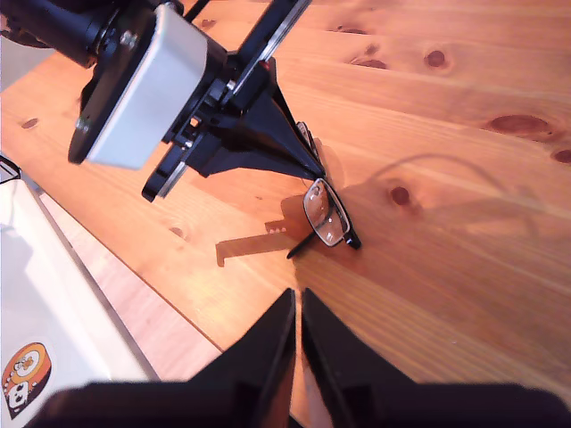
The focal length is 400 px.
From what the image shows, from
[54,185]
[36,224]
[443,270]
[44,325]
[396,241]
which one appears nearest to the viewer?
[443,270]

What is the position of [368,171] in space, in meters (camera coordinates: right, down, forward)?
(0.057, -0.034, 0.303)

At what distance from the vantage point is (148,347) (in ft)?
0.901

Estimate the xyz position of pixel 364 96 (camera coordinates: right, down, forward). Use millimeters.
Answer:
(65, -106, 359)

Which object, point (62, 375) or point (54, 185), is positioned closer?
point (62, 375)

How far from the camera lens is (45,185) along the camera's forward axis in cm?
45.6

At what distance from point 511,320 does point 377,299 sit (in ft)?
0.226

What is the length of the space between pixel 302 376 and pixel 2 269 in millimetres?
299

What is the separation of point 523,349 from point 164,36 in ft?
0.702

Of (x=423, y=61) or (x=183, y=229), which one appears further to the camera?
(x=423, y=61)

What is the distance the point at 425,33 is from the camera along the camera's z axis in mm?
386

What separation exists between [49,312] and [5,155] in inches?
13.70

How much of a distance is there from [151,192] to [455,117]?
9.10 inches

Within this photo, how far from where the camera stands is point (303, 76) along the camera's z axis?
412 mm

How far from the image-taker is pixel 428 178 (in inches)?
11.01

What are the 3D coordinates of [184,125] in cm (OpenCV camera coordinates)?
(-6.2, -5.3, 23.5)

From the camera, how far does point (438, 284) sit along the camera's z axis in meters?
0.231

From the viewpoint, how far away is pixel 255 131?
0.835ft

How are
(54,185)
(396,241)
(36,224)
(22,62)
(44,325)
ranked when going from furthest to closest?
(22,62) > (54,185) > (36,224) > (44,325) > (396,241)

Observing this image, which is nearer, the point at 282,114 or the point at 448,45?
the point at 282,114

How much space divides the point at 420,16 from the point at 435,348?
337 mm

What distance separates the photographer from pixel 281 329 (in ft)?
0.331

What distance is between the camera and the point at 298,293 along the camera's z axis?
0.259m
